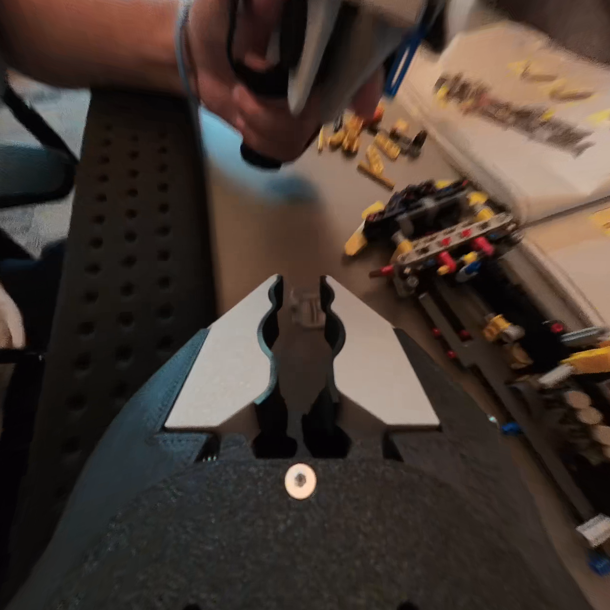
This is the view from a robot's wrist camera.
(1) Guess how far the point at x=333, y=535 is from the lens. Tell me briefly.
Solution: Roughly 0.043 m.
(2) Guess how far the point at x=221, y=265 is from the lens. Tell me briefly.
Solution: Roughly 0.198 m.
(3) Guess how far the point at x=485, y=439 is from the lens. Tell me briefly.
Solution: Roughly 0.060 m.
